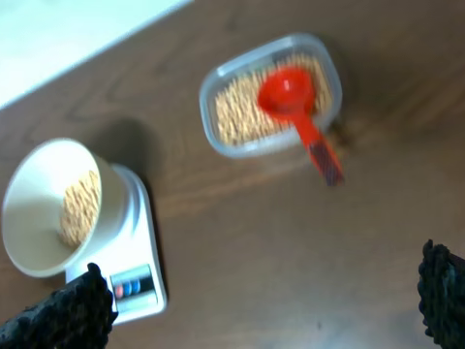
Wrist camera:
### what is distance of the scoop at column 286, row 98 to the camera
Measure in inches. Just the number.
14.1

### how much to nudge the hand left or right for the scale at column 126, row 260
Measure in inches.
6.9 left

### Which way is the bowl at column 61, row 160 from the gripper, left or right?
left

### Along the approach axis only, how far from the fingertips to the bowl at column 61, row 160, in inches? Just the number.
12.8

